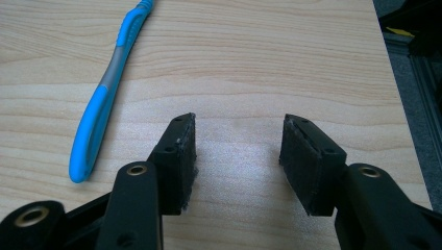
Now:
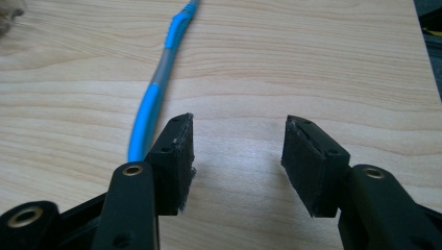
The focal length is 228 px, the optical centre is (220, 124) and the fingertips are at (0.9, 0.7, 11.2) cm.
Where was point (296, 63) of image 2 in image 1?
[259, 59]
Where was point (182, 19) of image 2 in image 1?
[136, 15]
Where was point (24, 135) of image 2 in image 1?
out of view
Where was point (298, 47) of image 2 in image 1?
[261, 43]
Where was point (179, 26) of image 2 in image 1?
[133, 22]
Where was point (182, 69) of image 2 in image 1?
[138, 69]
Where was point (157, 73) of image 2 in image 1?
[107, 74]
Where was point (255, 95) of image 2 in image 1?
[217, 94]
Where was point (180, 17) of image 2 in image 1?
[134, 13]
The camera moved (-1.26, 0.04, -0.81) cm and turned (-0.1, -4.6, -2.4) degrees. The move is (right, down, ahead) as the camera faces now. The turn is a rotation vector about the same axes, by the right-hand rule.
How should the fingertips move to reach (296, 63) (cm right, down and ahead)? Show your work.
Match in image 1: (259, 59)
Lens distortion: small
Corrected for the turn = (259, 59) rotated by (0.1, 4.6, 2.4) degrees = (281, 60)
Shift in x = 281 - 296 = -15 px
Pixels from centre = 281 - 220 = 61 px
Depth = (focal length * move right - pixels from centre * move ahead) / shift = (228 * (-1.26) - 61 * (-0.81)) / (-15) = (-287.28 - (-49.41)) / (-15) = -237.87 / (-15) = 15.9 cm
Right of the camera = (x - centre x) * depth / focal length = (296 - 220) * 15.9 / 228 = 5.3 cm
Down from the camera = (y - centre y) * depth / focal length = (63 - 124) * 15.9 / 228 = -4.3 cm
From the fingertips = (right, down, depth) - fingertips = (5.3, -4.3, 15.9) - (0.9, 0.7, 11.2) = (4.4, -5.0, 4.7) cm
Would closing now pinch that exact spot? no
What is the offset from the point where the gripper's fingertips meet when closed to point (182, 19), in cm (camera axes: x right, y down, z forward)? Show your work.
Match in image 1: (136, 15)
Lens distortion: small, but there's too little parallax to triangulate reliably
Estimated depth ≈ 16.0 cm
Right of the camera = (x - centre x) * depth / focal length = (182 - 220) * 16.0 / 228 = -2.7 cm
Down from the camera = (y - centre y) * depth / focal length = (19 - 124) * 16.0 / 228 = -7.4 cm
From the fingertips = (right, down, depth) - fingertips = (-2.7, -7.4, 16.0) - (0.9, 0.7, 11.2) = (-3.6, -8.1, 4.8) cm
Would closing now pinch that exact spot? no
